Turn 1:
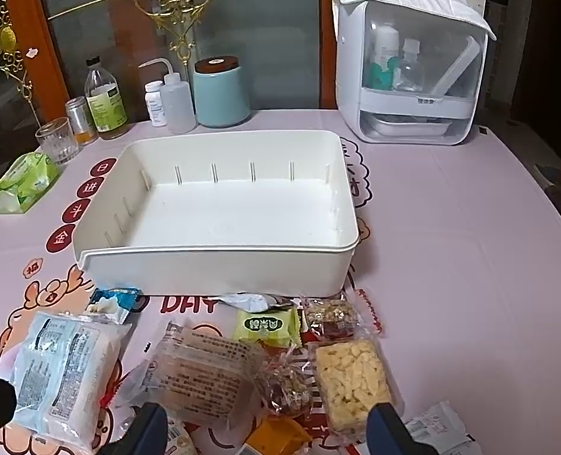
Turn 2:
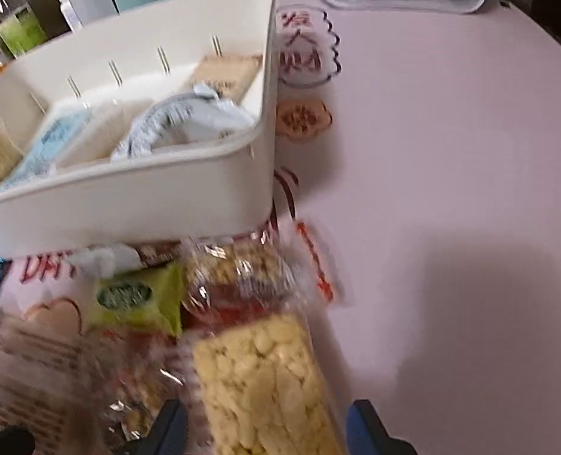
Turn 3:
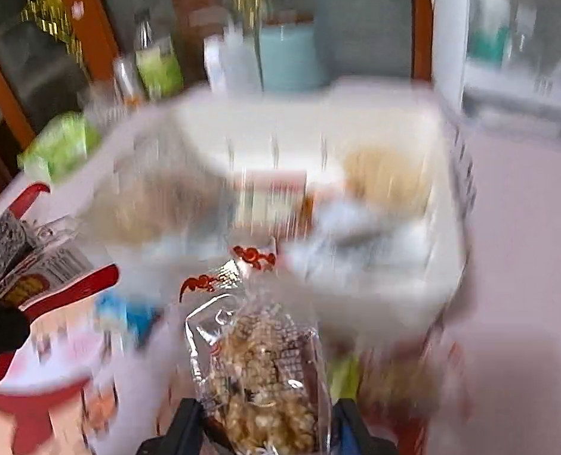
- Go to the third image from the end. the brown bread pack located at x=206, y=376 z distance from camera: 11 inches
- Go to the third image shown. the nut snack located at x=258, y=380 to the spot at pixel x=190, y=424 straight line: 1 inch
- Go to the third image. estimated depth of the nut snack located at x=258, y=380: 4 inches
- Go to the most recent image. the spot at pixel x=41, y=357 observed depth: 11 inches
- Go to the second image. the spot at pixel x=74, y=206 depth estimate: 7 inches
